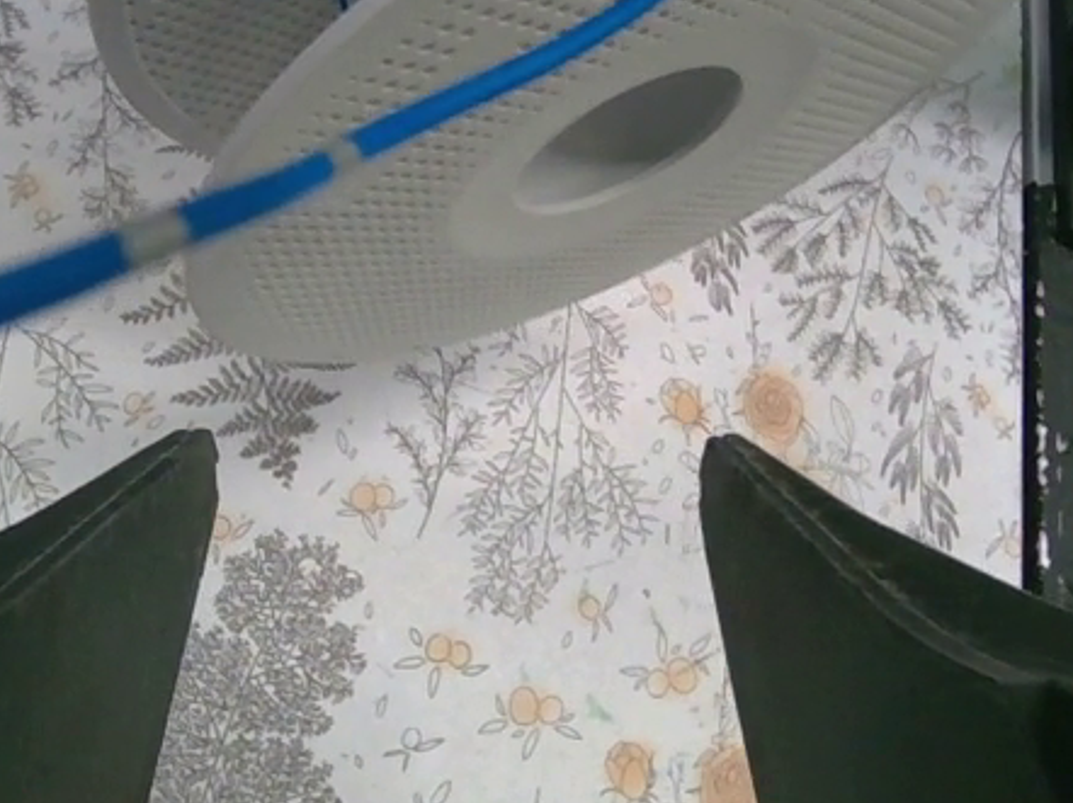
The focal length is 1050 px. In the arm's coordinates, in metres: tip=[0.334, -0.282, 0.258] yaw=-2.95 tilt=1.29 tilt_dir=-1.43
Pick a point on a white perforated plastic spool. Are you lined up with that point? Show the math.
White perforated plastic spool: at (428, 253)
Spot straight below the gripper: (358, 645)
Offset right in the picture ≈ 0.002 m
Offset up in the picture ≈ 0.063 m
Picture right, in the arm's axes = (cos(yaw), sin(yaw)) = (cos(-2.95), sin(-2.95)) = (-0.982, -0.190)
Picture up, in the arm's axes = (-sin(yaw), cos(yaw)) = (0.190, -0.982)
Move = offset right × picture right + offset up × picture up = 0.002 × (-0.982, -0.190) + 0.063 × (0.190, -0.982) = (0.010, -0.062) m
Goal = tip + move = (0.334, -0.282) + (0.010, -0.062) = (0.344, -0.344) m
Length of the move = √(0.010² + (-0.062)²) = 0.063 m
Lined up (within 0.02 m)? 0.063 ≥ 0.02, so no
